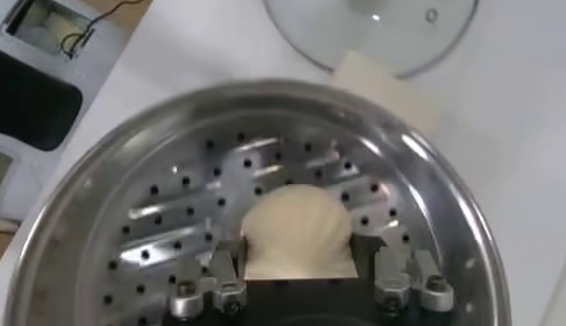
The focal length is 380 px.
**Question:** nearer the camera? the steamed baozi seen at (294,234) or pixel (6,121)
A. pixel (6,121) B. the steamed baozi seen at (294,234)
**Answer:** B

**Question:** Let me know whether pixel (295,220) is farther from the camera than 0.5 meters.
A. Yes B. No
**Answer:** B

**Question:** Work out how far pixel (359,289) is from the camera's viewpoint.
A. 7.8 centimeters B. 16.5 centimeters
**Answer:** B

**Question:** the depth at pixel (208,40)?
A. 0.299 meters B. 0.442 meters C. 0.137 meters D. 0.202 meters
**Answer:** B

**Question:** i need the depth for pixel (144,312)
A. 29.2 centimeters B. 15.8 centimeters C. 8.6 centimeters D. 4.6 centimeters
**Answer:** A

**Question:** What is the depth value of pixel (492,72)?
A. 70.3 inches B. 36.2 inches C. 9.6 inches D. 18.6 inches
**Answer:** D

